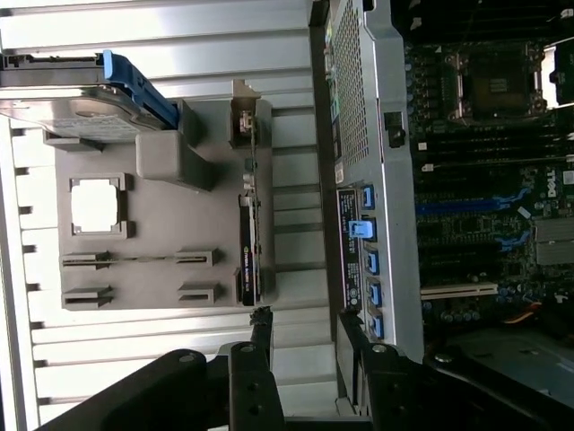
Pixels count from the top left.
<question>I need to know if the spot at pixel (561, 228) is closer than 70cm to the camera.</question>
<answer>yep</answer>
